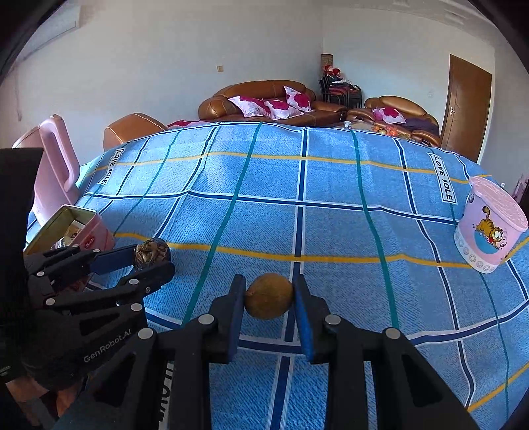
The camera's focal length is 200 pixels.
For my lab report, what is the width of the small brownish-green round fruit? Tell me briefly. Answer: 2.4 centimeters or so.
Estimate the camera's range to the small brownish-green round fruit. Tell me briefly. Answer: Maybe 10.4 centimeters.
